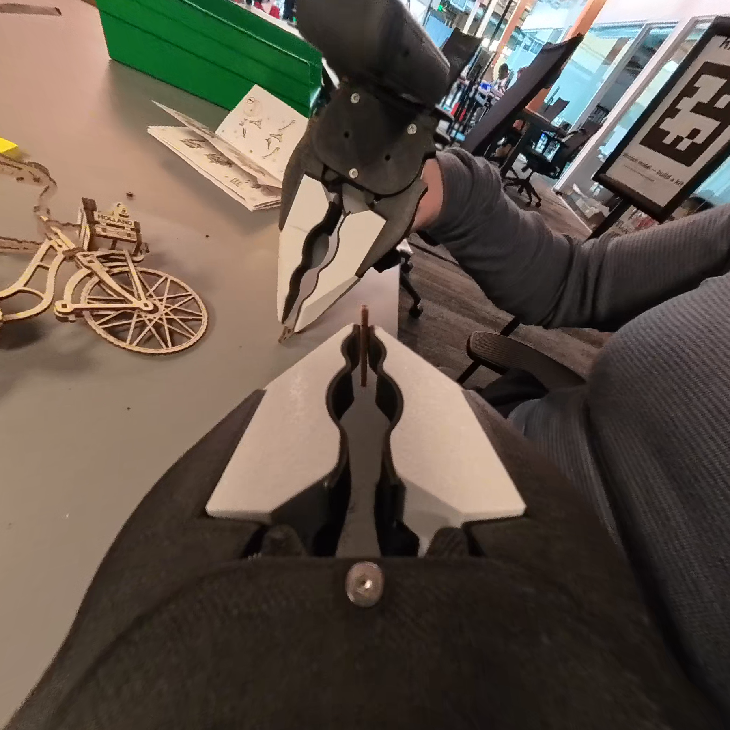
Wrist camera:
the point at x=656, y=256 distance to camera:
30.1 centimeters
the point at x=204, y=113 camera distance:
47.1 centimeters
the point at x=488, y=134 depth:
101.0 centimeters
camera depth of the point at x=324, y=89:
69.4 centimeters
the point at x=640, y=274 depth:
30.9 centimeters
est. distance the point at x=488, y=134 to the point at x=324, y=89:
58.5 centimeters
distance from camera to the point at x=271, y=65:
46.4 centimeters
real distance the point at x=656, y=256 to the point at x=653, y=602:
28.8 centimeters
